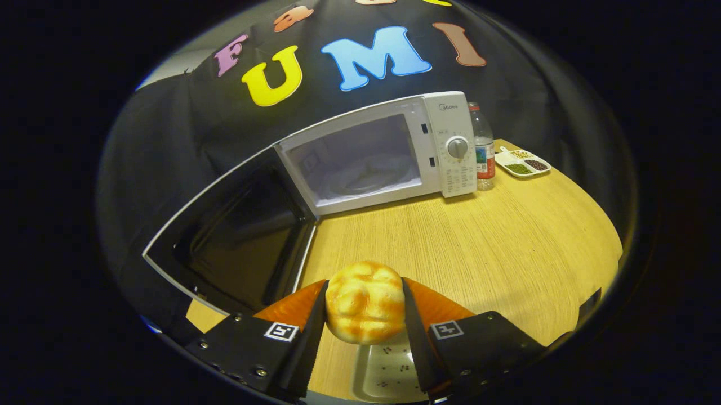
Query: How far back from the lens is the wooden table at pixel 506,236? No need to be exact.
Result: 23 cm
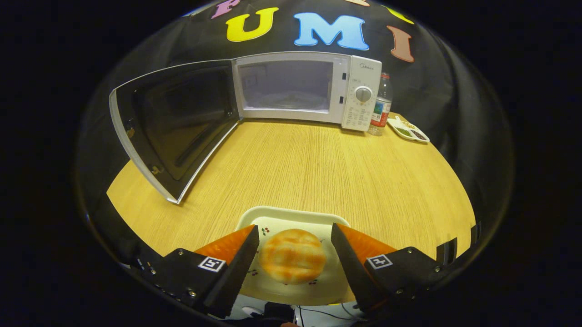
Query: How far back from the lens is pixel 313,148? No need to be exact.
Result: 33 cm
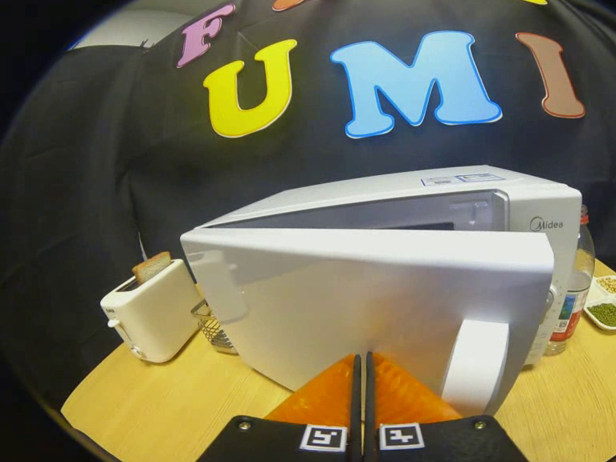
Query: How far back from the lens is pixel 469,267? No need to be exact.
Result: 9 cm
